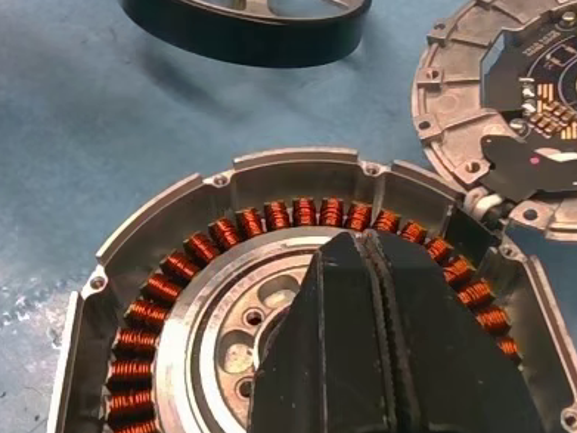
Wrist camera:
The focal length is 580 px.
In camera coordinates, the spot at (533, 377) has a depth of 11 cm.
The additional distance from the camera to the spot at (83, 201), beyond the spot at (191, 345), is 5 cm.
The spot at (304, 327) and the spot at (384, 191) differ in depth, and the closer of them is the spot at (304, 327).
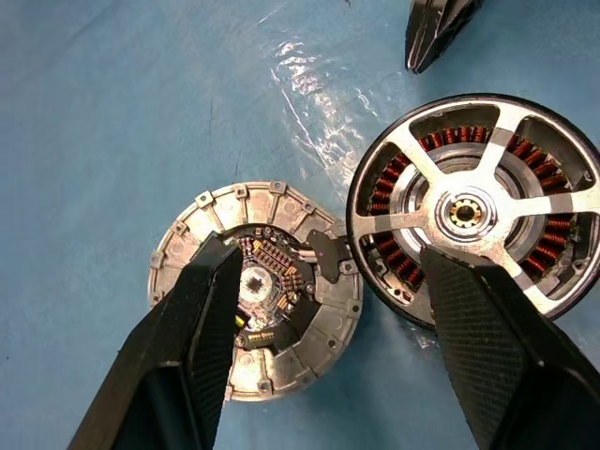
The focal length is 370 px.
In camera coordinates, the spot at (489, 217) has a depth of 14 cm.
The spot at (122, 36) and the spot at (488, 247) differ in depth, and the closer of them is the spot at (488, 247).
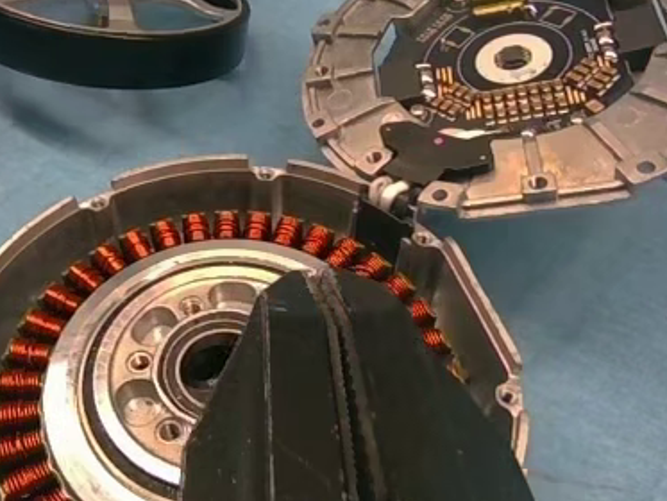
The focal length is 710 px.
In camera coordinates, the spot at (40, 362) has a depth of 12 cm.
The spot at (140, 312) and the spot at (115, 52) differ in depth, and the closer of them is the spot at (140, 312).
